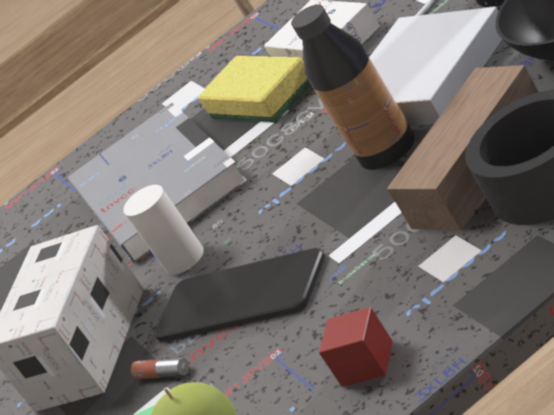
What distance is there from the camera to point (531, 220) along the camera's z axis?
135.7 centimetres

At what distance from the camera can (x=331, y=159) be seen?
158.5cm

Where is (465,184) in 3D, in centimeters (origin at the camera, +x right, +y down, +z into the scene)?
(14.4, -1.8, 140.6)

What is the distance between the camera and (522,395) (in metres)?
2.325

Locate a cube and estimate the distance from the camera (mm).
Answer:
[356,347], 1296 mm

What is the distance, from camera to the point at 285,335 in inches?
55.56

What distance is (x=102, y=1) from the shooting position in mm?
2670

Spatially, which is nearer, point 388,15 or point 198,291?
point 198,291

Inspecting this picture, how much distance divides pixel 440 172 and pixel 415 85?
0.571 feet

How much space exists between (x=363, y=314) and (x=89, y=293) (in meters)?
0.282

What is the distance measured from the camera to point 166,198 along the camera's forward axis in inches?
60.72

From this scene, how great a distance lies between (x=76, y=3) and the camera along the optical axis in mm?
4148

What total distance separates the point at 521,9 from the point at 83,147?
51.0 centimetres

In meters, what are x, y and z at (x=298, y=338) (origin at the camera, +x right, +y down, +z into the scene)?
(0.016, 0.100, 1.400)

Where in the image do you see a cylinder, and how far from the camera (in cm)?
(164,229), 154.0 cm

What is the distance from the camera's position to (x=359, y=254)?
1.447 m

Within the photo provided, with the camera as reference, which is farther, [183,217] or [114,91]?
[114,91]

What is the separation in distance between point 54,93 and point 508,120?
121.4 centimetres

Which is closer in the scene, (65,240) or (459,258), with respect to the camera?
(459,258)
